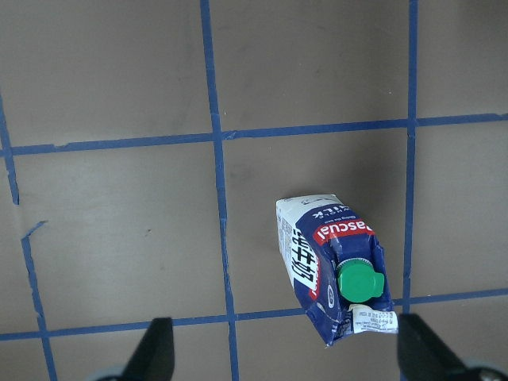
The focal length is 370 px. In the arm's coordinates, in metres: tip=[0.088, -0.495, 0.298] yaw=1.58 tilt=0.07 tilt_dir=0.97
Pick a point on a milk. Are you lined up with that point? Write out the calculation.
Milk: pixel (333, 261)
Where the gripper would land: (252, 201)
Gap right in the image ≈ 0.055 m
Gap up in the image ≈ -0.018 m
Image right, in the arm's axes = (cos(yaw), sin(yaw)) = (cos(1.58), sin(1.58)) = (-0.009, 1.000)
Image up, in the arm's axes = (-sin(yaw), cos(yaw)) = (-1.000, -0.009)
Move = gap right × image right + gap up × image up = 0.055 × (-0.009, 1.000) + (-0.018) × (-1.000, -0.009) = (0.018, 0.055) m
New position = tip + move = (0.088, -0.495) + (0.018, 0.055) = (0.106, -0.440) m
Distance to move = √(0.018² + 0.055²) = 0.058 m
Lined up (within 0.02 m)? 0.058 ≥ 0.02, so no
